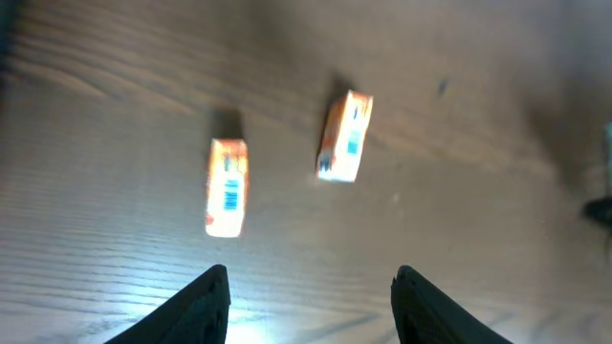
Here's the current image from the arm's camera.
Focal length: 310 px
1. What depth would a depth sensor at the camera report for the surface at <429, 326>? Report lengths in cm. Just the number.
6.8
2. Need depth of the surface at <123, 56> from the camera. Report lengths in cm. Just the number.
26.4
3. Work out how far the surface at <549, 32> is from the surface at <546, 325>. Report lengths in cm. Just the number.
39.7
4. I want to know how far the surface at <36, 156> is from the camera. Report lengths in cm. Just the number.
24.4
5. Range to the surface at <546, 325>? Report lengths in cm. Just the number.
40.9
